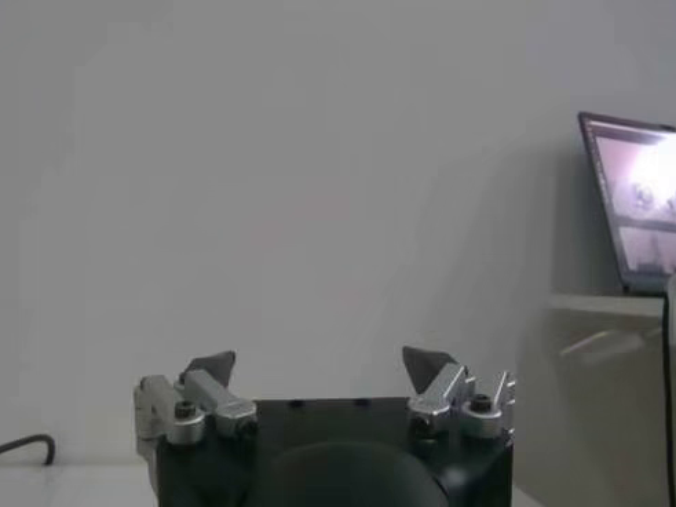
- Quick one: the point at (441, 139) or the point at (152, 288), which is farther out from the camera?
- the point at (441, 139)
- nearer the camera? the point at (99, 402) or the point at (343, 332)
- the point at (99, 402)
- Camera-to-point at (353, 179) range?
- 61.4 cm
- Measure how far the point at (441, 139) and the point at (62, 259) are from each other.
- 51.8 cm
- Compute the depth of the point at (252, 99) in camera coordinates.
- 57.7 cm
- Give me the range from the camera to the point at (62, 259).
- 50.5 cm
